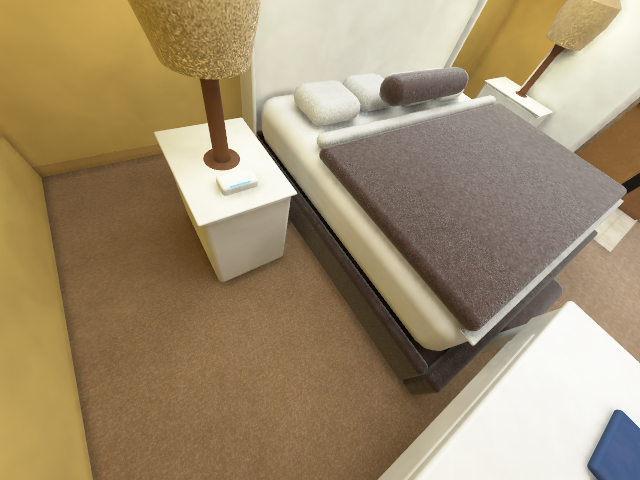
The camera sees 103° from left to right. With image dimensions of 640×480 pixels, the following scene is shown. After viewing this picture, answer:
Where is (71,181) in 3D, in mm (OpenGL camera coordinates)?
(-1803, 424, -1851)

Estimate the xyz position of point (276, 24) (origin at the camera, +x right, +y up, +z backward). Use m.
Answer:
(-0.265, 1.315, -1.557)

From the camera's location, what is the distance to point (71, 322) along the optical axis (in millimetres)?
1372

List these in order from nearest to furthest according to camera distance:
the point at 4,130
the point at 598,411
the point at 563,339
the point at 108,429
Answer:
1. the point at 598,411
2. the point at 563,339
3. the point at 108,429
4. the point at 4,130

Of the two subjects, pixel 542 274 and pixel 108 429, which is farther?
pixel 542 274

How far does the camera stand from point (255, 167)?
4.380 ft

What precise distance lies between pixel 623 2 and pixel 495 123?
4.489ft

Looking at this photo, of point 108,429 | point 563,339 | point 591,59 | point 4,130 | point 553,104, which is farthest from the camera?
point 553,104

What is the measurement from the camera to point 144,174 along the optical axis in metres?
2.01

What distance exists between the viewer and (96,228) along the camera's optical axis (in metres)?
1.69

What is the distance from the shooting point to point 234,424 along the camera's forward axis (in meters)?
1.26

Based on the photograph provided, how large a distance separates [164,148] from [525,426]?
186.3cm

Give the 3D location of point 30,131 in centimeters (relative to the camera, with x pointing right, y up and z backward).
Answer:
(-181.8, 68.1, -160.2)

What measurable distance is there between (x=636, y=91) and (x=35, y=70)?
4.32 m

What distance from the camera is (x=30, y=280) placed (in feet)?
4.05

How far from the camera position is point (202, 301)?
1557 millimetres

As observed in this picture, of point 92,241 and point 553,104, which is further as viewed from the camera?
point 553,104

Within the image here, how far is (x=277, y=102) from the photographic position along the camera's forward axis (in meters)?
1.84

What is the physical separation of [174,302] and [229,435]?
30.43 inches

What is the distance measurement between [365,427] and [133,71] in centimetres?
255.6

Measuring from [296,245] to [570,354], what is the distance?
1.53 meters

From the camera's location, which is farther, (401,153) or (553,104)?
(553,104)

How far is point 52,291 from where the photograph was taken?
1.37 metres
